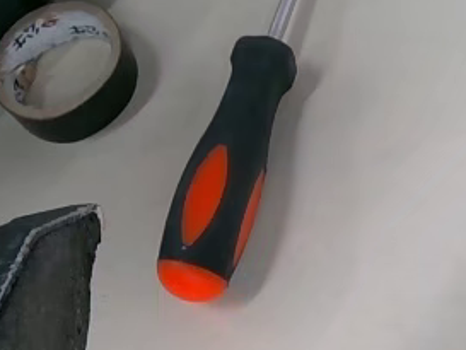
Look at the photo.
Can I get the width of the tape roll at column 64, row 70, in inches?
Around 1.9 inches across.

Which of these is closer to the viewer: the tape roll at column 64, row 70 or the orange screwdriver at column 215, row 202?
The orange screwdriver.

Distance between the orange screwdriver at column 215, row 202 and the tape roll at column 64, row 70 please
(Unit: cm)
Roughly 8.8 centimetres in a straight line.

